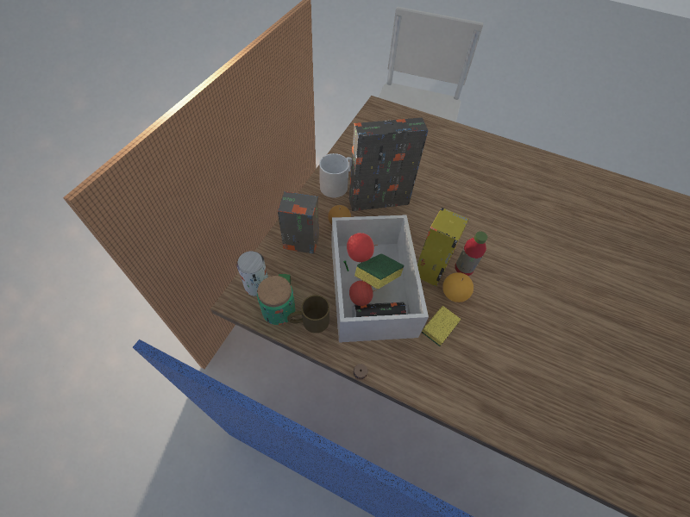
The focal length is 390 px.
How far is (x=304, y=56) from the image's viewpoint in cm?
149.1

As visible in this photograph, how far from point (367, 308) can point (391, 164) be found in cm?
40.3

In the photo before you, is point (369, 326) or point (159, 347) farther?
point (159, 347)

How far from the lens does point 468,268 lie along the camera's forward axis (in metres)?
1.064

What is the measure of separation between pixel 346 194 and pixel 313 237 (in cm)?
26.3

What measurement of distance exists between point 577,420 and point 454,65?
176.7 centimetres

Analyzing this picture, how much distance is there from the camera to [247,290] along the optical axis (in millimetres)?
1021

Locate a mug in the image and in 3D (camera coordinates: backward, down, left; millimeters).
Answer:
[313,311], at (-1014, 137, 81)

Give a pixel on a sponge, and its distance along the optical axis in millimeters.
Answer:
[441,326], 980 millimeters

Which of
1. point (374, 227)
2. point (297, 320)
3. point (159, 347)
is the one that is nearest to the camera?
point (297, 320)

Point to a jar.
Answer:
(276, 299)

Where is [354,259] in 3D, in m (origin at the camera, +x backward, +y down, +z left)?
(-0.977, 0.003, -0.025)

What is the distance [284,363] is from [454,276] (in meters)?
1.026

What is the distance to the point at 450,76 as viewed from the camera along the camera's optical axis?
2.072 m

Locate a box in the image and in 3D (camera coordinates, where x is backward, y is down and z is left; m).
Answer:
[385, 162], at (-1.066, -0.260, -0.111)

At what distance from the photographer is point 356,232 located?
108.5cm

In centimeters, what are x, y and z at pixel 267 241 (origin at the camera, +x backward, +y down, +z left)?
(-113.6, -4.9, 22.3)

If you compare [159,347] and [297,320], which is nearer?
[297,320]

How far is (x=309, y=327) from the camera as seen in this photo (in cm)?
96.2

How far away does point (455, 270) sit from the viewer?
110.6cm

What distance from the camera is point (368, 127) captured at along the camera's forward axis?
3.273 ft
